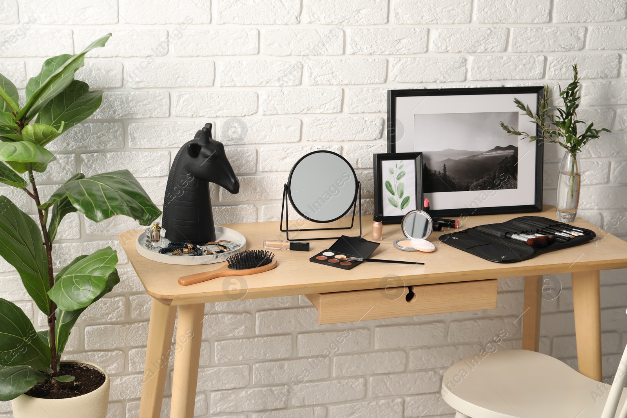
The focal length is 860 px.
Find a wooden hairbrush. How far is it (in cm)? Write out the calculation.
Position in the image: (236, 267)
Opposite edges: (178, 282), (272, 257)
Size in pixels = √((272 - 178)² + (282 - 257)²) = 97 px
Physical size ≈ 22.6 cm
Depth = focal length × physical size / size in pixels = 860 × 22.6 / 97 = 200.4 cm
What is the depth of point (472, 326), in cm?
266.4
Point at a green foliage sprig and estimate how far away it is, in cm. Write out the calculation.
Position in the image: (559, 120)
Opposite edges: (501, 122), (609, 130)
Size in pixels = √((609 - 501)² + (130 - 122)²) = 108 px
Physical size ≈ 30.1 cm
Depth = focal length × physical size / size in pixels = 860 × 30.1 / 108 = 239.7 cm
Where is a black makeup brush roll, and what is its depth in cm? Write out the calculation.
Position in the image: (512, 247)
Opposite edges: (442, 241), (595, 234)
Size in pixels = √((595 - 442)² + (241 - 234)²) = 153 px
Physical size ≈ 39.1 cm
Depth = focal length × physical size / size in pixels = 860 × 39.1 / 153 = 219.8 cm
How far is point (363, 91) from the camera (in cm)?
236.2
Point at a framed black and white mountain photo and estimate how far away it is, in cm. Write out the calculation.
Position in the image: (470, 148)
Opposite edges: (388, 98), (540, 192)
Size in pixels = √((540 - 388)² + (192 - 98)²) = 179 px
Physical size ≈ 50.6 cm
Depth = focal length × physical size / size in pixels = 860 × 50.6 / 179 = 243.1 cm
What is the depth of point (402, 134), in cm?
239.4
